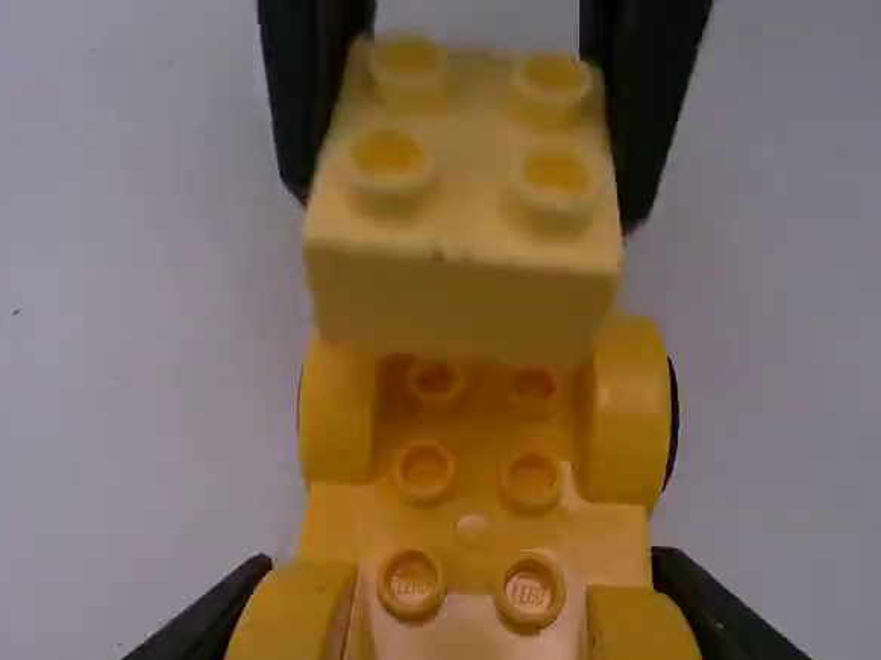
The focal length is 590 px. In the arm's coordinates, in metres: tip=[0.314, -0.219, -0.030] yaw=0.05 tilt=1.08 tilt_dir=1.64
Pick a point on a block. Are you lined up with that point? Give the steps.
Block: pixel (463, 235)
Going straight down, the gripper lands at: (463, 584)
Error right in the picture ≈ 0.003 m
Error up in the picture ≈ 0.017 m
Picture right, in the arm's axes = (cos(yaw), sin(yaw)) = (cos(0.05), sin(0.05)) = (0.999, 0.050)
Picture up, in the arm's axes = (-sin(yaw), cos(yaw)) = (-0.050, 0.999)
Move = error right · picture right + error up · picture up = 0.003 · (0.999, 0.050) + 0.017 · (-0.050, 0.999) = (0.002, 0.017) m
New position = tip + move = (0.314, -0.219) + (0.002, 0.017) = (0.316, -0.202) m
Distance to move = √(0.002² + 0.017²) = 0.017 m
Lined up (within 0.02 m)? 0.017 < 0.02, so yes
